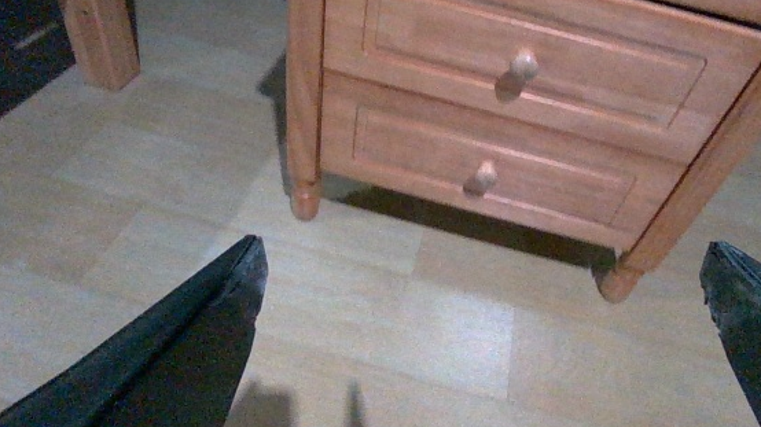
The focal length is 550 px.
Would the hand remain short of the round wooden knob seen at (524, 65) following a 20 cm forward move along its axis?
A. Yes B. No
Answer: A
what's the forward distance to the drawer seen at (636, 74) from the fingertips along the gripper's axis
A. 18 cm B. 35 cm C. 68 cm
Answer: B
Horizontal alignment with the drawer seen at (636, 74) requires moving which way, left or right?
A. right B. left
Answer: A
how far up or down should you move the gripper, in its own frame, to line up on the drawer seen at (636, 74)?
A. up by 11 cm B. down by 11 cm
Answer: B
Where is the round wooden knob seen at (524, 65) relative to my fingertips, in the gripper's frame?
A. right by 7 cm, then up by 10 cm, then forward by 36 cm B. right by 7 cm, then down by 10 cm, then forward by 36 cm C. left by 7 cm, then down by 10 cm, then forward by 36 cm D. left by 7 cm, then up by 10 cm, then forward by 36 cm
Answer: B
